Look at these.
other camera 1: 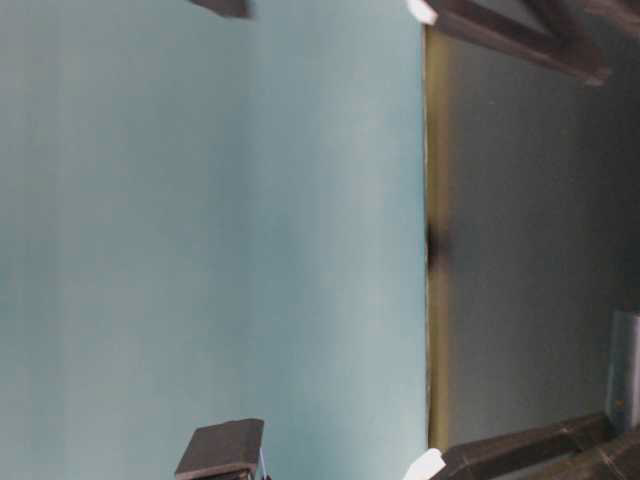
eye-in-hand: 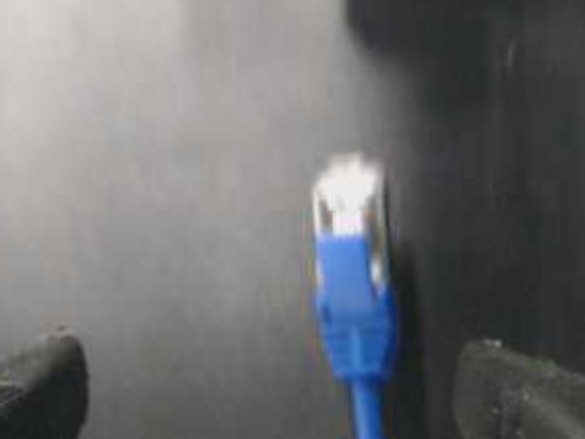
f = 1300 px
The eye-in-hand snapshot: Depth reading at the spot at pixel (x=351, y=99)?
23.7 cm from the camera.
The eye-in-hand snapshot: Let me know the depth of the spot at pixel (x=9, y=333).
The camera is 22.7 cm from the spot at pixel (x=9, y=333).
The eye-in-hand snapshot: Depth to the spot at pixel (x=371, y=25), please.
Maybe 24.3 cm.
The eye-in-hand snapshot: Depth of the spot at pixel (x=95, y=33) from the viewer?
Estimated at 24.8 cm.
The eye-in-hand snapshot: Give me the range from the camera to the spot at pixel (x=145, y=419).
Close to 21.8 cm.
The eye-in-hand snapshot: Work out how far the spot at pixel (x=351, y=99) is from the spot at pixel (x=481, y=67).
About 2.4 cm apart.
